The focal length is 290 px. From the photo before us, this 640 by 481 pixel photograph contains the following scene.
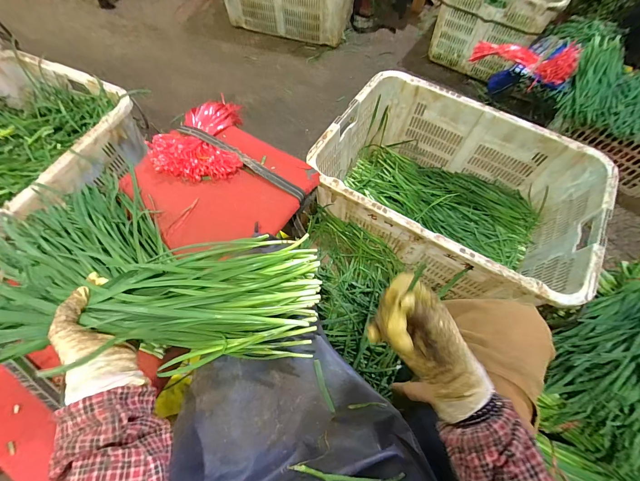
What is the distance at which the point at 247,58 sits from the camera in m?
1.454

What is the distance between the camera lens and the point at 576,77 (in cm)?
102.0

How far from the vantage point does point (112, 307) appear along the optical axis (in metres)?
0.333

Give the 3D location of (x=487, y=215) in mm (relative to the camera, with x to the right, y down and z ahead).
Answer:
(544, -80, 940)

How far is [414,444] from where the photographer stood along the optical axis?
1.233ft

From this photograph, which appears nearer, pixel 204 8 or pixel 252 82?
pixel 252 82

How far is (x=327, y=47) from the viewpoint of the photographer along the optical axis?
1532mm

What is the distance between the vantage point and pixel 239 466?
0.356 meters

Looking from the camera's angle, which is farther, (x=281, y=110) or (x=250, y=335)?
(x=281, y=110)

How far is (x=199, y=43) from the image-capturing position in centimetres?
152.9

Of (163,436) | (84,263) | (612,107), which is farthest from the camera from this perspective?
(612,107)

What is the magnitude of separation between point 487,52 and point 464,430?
133.3cm

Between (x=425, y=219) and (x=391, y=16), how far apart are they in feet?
4.724

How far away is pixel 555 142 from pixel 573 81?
1.591 feet

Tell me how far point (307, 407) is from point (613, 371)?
21.92 inches

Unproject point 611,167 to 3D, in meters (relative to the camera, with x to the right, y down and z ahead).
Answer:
(0.702, -0.174, 0.699)

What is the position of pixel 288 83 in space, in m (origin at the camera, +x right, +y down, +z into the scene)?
(-0.152, -0.768, 1.420)

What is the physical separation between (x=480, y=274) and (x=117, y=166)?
102.0 centimetres

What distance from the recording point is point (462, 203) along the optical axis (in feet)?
3.163

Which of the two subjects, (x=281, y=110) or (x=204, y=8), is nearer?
(x=281, y=110)

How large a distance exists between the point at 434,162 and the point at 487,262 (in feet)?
1.734

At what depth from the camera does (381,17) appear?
5.460 ft

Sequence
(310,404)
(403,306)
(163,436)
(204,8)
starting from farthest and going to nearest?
(204,8) > (310,404) > (163,436) > (403,306)
